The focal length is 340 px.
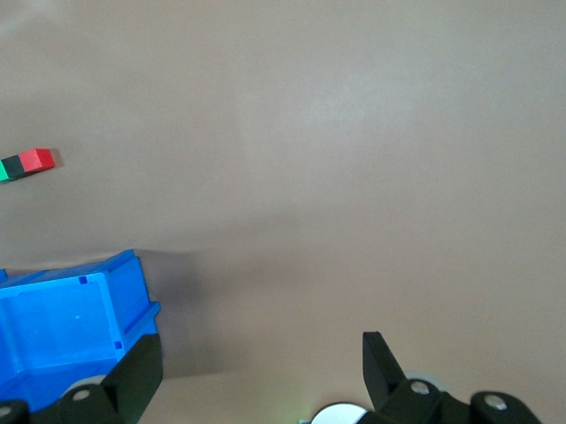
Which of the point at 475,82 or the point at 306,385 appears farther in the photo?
the point at 306,385

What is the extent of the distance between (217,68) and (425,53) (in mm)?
366

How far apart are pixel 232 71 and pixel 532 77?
1.710 feet

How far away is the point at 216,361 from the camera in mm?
715

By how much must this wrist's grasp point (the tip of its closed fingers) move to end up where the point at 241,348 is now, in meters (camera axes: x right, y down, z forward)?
(-0.079, 0.220, 0.542)

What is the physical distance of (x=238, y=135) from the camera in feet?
2.067

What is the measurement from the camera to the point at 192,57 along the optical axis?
0.610 meters

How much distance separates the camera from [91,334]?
70.7 cm

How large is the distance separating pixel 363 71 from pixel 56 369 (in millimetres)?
853

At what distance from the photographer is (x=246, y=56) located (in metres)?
0.604

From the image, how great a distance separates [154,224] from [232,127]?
0.244m

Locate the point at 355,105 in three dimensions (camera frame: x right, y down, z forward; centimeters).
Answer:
(12.6, -19.2, 60.8)

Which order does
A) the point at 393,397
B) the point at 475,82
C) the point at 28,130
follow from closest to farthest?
1. the point at 393,397
2. the point at 475,82
3. the point at 28,130

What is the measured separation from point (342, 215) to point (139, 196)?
0.393m

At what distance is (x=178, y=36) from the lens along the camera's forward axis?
0.605m

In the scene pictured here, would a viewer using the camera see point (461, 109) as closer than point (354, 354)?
Yes

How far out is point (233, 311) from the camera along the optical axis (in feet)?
2.271

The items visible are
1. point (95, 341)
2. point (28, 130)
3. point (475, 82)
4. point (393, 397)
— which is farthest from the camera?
point (95, 341)

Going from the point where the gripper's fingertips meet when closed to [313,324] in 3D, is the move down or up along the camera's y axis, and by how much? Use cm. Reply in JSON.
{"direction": "down", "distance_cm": 16.4}

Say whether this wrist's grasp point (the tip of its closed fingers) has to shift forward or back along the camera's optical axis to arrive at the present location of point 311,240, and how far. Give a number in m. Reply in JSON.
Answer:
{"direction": "forward", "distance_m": 0.493}

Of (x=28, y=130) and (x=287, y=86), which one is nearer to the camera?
(x=287, y=86)

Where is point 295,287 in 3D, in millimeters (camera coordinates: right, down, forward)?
(21, 146, 675)

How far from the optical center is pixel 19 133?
0.654 m

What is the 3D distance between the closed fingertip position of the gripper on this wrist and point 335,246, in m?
0.503

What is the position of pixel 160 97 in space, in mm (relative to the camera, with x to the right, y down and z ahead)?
(-229, -213, 626)

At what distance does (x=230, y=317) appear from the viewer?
695 millimetres

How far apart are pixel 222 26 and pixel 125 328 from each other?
0.555 meters
